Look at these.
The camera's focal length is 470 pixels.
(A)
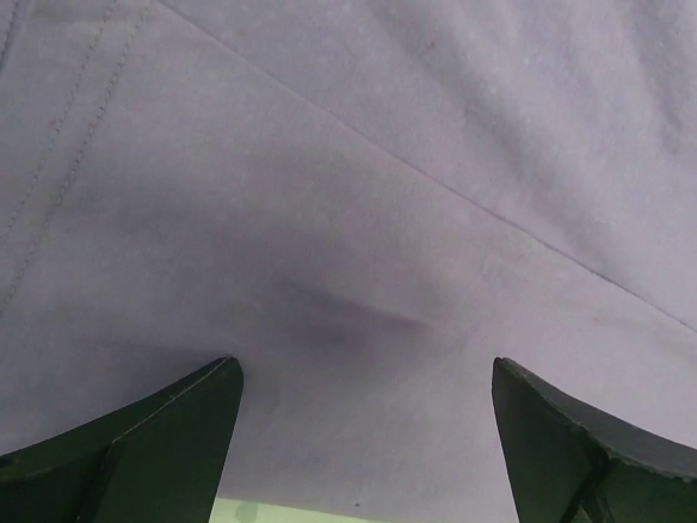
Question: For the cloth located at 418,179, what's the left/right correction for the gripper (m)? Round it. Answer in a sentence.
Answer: To line the gripper up with the cloth located at 418,179, it needs to move 0.02 m to the right.

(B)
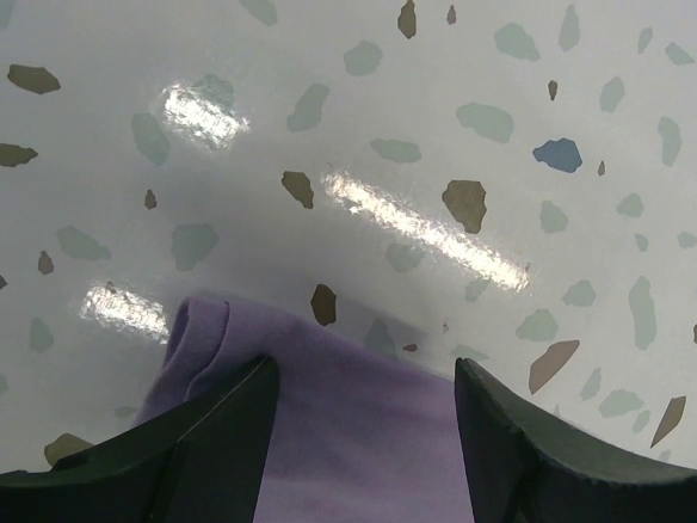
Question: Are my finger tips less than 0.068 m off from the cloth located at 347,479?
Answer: yes

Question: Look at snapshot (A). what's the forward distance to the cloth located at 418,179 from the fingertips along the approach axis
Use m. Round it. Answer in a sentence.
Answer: The remaining forward travel before the fingers are even with the cloth located at 418,179 is 0.05 m.

